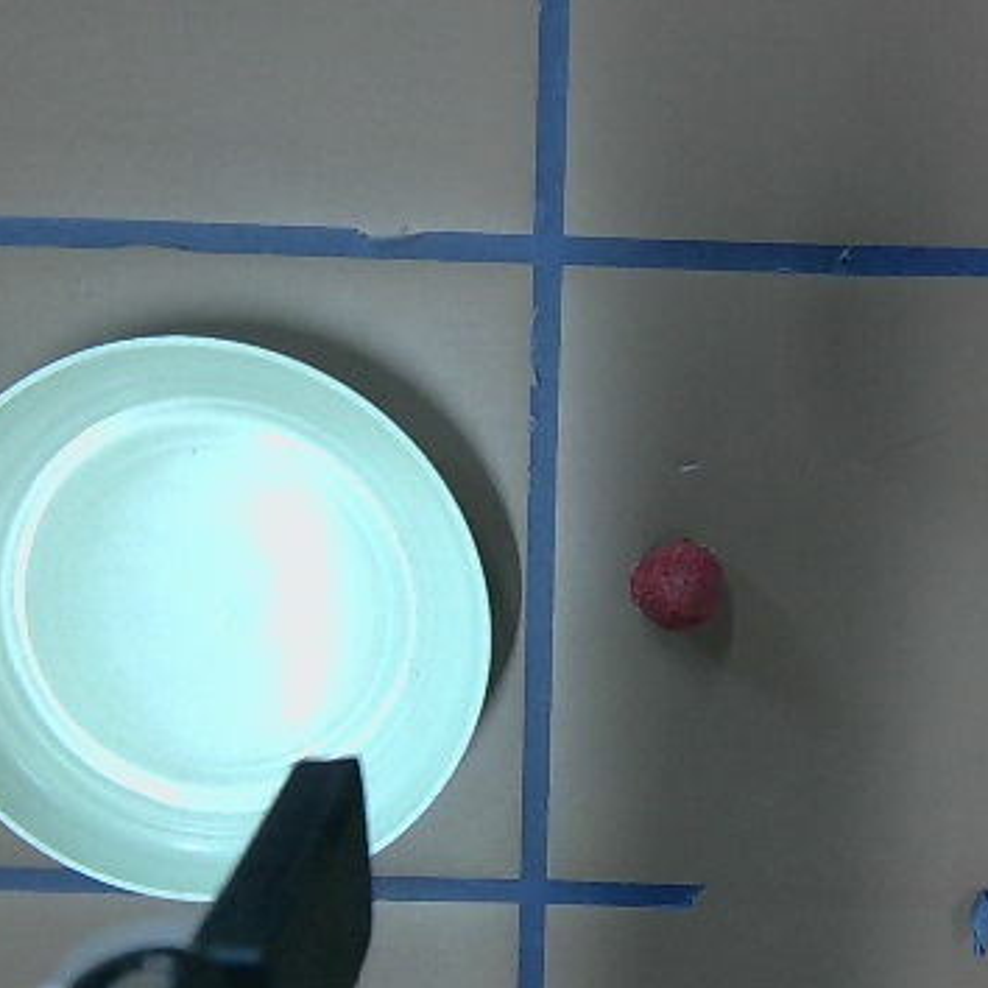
Query: Is the red strawberry at (679,579) more than 0.06 m in width? Yes or no?
Result: No
Query: How far is the plate from me, looking through this camera?
Result: Approximately 0.452 m
Query: Please report the distance between the lens and the red strawberry at (679,579).
Result: Approximately 0.436 m
